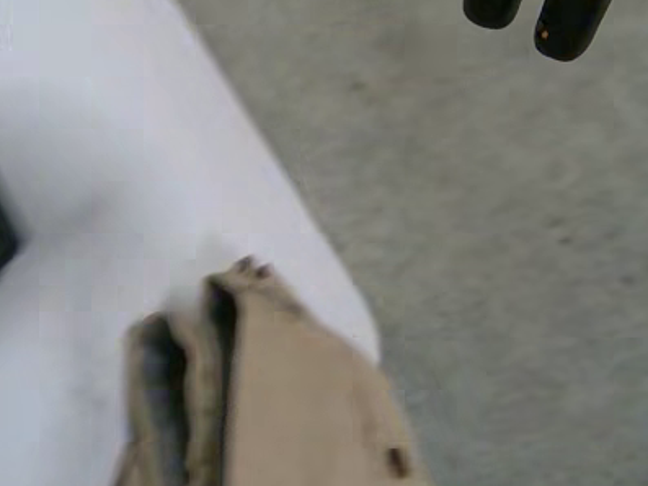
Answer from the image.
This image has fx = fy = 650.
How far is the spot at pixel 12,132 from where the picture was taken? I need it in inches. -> 11.8 in, roughly.
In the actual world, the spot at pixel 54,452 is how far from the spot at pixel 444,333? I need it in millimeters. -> Looks like 509 mm.
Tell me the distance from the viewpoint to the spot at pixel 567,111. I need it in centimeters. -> 58.1 cm from the camera.
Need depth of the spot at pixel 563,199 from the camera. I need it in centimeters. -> Close to 61.8 cm.
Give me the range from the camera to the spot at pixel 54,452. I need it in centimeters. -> It's roughly 24.9 cm from the lens.
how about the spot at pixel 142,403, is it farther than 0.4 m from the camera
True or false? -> False.
